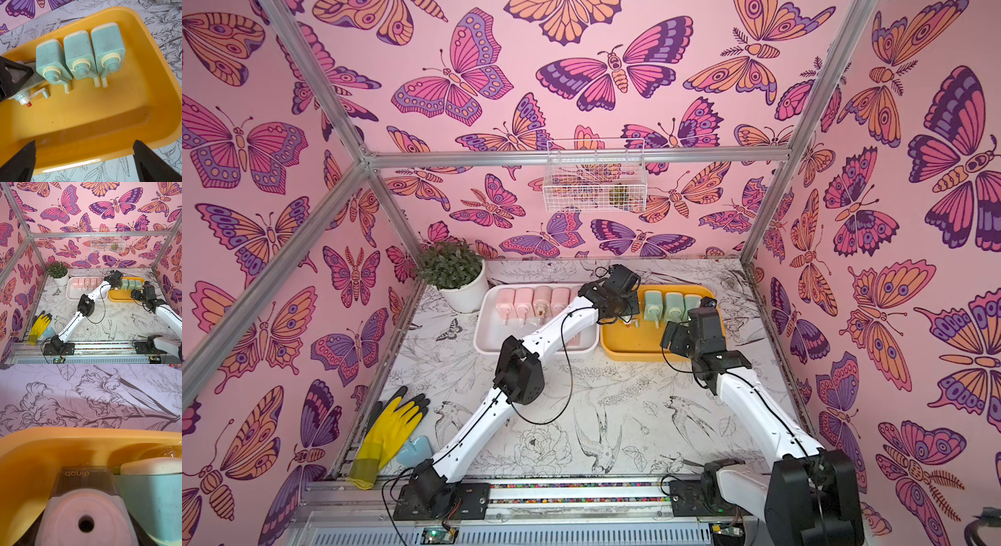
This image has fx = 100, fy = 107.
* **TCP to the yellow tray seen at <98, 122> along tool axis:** 4.1 inches
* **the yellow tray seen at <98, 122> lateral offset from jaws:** right: 1.2 inches
